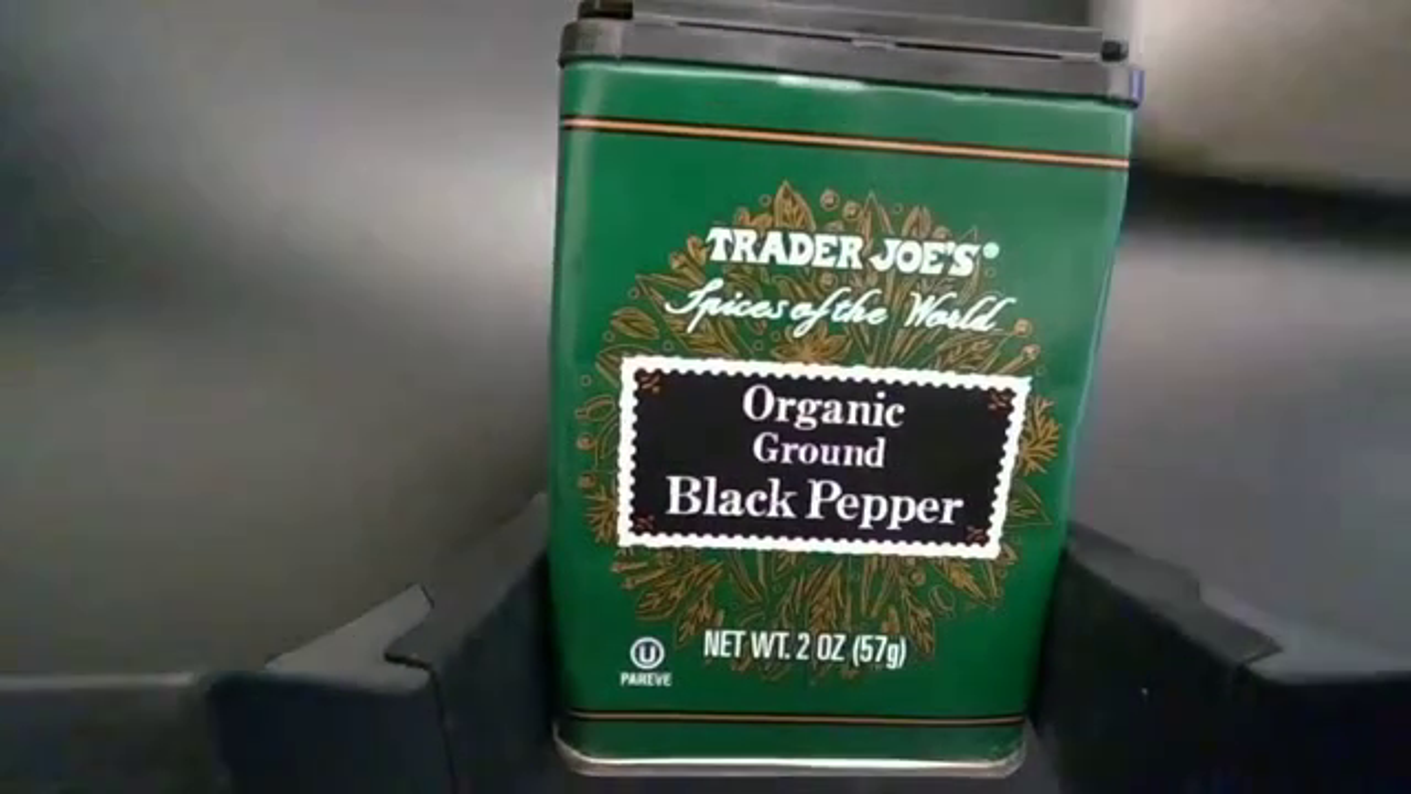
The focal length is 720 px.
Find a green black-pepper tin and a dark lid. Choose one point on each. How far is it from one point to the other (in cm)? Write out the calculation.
Green black-pepper tin: at (838, 398), depth ≈ 7.4 cm
Dark lid: at (849, 40), depth ≈ 6.7 cm
Gap across the image ≈ 3.3 cm
Depth gap = 7.4 - 6.7 = 0.7 cm
Straight-line distance = sqrt(gap across the image^2 + depth gap^2) = sqrt(3.3^2 + 0.7^2) = 3.4 cm
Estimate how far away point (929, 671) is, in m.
0.082
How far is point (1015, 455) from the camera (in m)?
0.076
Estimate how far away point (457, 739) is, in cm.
6.2
